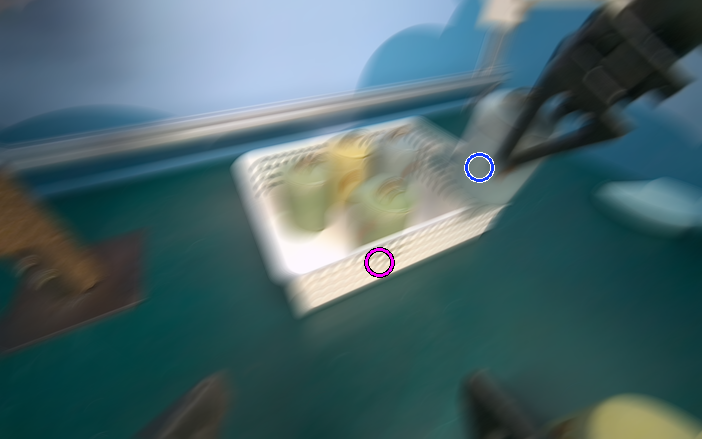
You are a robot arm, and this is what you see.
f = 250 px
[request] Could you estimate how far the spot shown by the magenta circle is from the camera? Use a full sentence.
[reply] From the viewpoint of this photo, the spot shown by the magenta circle is 29.0cm away.
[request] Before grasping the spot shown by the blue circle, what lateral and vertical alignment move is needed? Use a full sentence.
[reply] The gripper is lined up with the spot shown by the blue circle once it moves 13.7cm right and 3.5cm up.
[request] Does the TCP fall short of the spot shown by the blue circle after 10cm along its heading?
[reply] yes
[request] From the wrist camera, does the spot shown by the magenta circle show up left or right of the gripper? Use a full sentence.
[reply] In this image, the spot shown by the magenta circle sits on the gripper's right.
